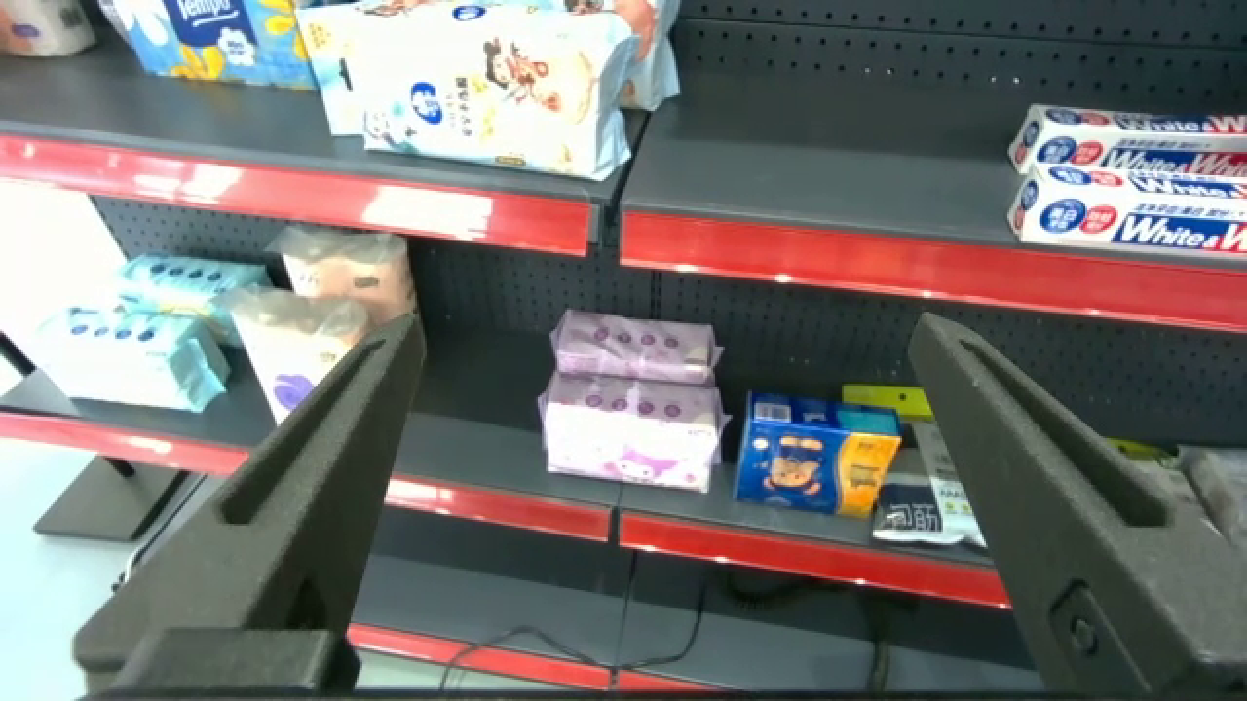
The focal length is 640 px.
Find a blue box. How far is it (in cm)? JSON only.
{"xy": [799, 448], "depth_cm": 69.1}
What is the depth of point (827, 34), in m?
0.632
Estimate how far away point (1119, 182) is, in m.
0.428
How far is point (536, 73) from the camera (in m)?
0.449
